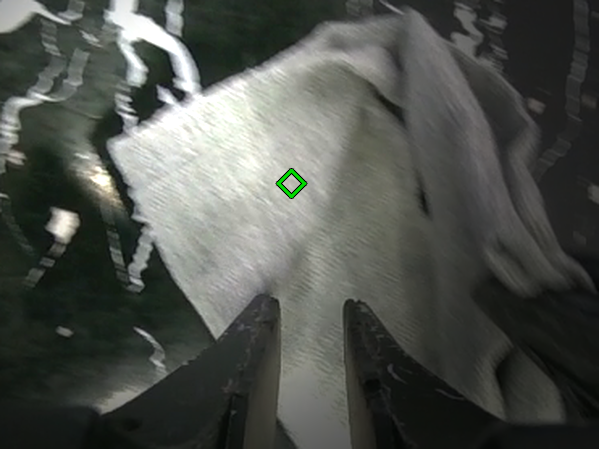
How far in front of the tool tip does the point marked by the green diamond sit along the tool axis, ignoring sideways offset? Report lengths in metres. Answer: About 0.038 m.
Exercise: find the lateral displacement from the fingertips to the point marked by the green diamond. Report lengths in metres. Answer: Left 0.007 m.
